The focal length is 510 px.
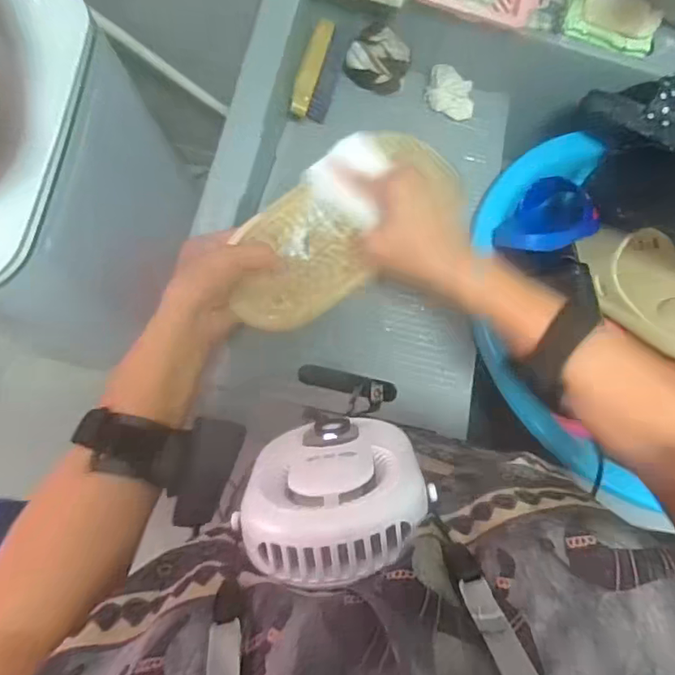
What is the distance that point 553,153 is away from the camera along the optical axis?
59.1cm

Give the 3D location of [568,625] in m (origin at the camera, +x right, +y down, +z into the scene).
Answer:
(0.076, 0.094, 0.163)

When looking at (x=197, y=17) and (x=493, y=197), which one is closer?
(x=493, y=197)

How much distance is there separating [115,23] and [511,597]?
2.978 feet

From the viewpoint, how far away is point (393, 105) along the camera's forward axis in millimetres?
619

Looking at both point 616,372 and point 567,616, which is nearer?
point 567,616

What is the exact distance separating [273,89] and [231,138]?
0.226ft

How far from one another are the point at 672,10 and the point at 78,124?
2.501 feet

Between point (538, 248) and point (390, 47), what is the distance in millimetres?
288

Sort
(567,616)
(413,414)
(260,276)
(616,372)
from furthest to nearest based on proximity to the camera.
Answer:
(413,414) → (260,276) → (616,372) → (567,616)

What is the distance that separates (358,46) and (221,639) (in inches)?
23.47

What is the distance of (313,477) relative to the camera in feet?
0.770

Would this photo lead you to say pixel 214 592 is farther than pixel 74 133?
No

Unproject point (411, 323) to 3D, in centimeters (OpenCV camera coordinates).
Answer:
(7.8, -1.5, 52.0)

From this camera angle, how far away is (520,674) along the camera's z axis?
15.5cm

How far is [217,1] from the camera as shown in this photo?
757mm

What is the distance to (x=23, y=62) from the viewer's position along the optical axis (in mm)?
620

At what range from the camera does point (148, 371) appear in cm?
35.1

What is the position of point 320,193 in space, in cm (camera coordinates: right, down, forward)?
(-1.3, -12.1, 42.7)

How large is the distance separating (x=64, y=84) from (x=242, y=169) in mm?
288

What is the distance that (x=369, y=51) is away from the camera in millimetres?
579

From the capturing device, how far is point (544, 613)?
16.8 cm

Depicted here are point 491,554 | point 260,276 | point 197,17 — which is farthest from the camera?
point 197,17
